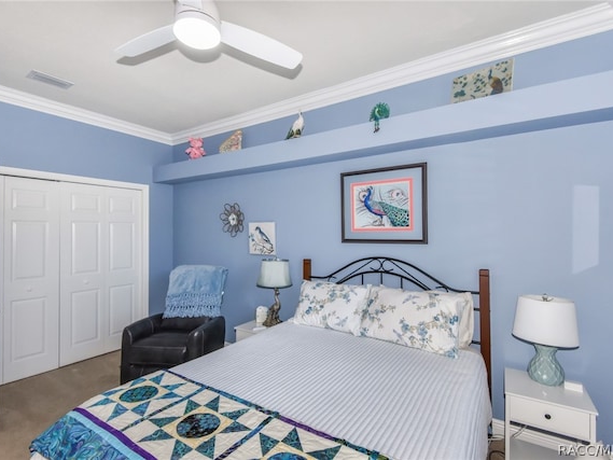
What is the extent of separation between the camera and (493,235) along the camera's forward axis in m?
2.36

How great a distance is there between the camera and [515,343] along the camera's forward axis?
2.29 meters

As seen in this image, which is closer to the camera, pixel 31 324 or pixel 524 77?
pixel 524 77

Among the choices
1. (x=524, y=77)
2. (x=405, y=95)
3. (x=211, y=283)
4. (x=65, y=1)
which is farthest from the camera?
(x=211, y=283)

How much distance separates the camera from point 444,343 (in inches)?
81.8

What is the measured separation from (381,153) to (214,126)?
2.15m

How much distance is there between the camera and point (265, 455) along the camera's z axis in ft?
3.73

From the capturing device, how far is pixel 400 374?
1.78 m

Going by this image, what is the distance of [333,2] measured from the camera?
6.17ft

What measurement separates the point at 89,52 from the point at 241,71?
1.09 metres

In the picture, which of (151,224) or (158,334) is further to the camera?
(151,224)

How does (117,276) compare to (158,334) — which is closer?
(158,334)

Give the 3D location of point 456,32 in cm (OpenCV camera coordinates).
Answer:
(100, -132, 219)

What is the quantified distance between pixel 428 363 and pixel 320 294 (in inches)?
39.1

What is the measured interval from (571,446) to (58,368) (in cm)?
440

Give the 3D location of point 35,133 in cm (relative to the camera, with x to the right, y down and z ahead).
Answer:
(-266, -95, 311)

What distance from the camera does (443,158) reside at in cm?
255

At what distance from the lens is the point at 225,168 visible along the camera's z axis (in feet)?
11.4

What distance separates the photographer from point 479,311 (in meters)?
2.34

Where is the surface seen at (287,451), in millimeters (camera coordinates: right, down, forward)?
(-70, 786, 1146)

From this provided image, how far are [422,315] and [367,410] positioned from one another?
938 mm

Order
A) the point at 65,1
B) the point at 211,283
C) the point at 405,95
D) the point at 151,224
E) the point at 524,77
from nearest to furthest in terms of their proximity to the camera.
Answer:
the point at 65,1, the point at 524,77, the point at 405,95, the point at 211,283, the point at 151,224

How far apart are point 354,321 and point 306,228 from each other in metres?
1.14
